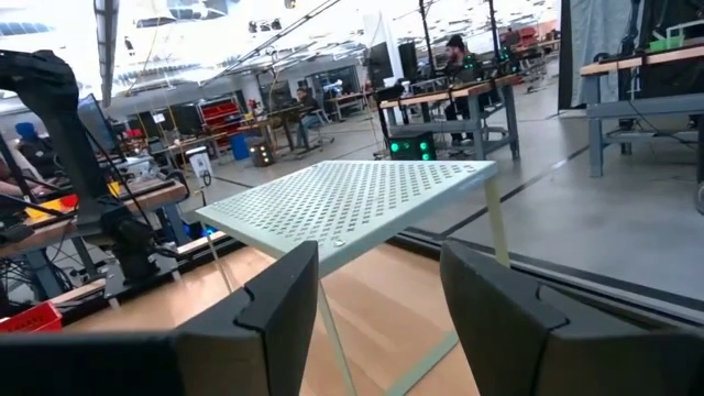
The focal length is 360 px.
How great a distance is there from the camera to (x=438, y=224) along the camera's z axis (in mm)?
2545

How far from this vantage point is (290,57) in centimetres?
465.3

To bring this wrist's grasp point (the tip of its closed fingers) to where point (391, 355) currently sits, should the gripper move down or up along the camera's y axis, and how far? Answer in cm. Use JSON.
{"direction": "down", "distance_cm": 14.0}

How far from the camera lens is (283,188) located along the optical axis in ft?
1.567

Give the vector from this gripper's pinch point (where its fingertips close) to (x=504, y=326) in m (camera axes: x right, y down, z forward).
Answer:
(0.021, 0.008, -0.037)

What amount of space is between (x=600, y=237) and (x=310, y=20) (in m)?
4.025

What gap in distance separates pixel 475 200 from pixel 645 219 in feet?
3.469

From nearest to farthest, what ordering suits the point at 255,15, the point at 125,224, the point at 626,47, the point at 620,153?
the point at 125,224 < the point at 626,47 < the point at 620,153 < the point at 255,15

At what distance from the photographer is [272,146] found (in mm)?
4840

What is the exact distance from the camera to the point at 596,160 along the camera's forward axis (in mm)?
2794

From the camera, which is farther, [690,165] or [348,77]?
[348,77]

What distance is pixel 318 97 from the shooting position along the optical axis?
16.119ft

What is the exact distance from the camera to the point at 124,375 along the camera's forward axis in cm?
3.5

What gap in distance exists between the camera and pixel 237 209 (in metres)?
0.432

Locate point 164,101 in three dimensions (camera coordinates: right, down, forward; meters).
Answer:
(-2.289, -1.163, 4.364)

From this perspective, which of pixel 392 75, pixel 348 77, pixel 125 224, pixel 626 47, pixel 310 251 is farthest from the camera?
pixel 348 77

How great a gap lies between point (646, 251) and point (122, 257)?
7.238 ft

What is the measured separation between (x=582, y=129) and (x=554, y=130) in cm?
32.1

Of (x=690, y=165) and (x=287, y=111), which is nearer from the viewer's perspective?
(x=690, y=165)

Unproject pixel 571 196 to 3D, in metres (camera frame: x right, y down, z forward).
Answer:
(1.586, 0.000, 2.545)

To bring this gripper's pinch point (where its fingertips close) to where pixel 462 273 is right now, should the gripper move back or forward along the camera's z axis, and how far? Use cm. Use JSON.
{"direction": "back", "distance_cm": 1.9}

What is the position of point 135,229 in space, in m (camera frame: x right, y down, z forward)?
(-0.389, 0.060, 0.643)

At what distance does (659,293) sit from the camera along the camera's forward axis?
1.473 m

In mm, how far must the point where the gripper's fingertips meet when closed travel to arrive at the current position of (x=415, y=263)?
424

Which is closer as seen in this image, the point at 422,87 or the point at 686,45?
the point at 686,45

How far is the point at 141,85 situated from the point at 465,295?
502.1 cm

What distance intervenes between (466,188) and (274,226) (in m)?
0.184
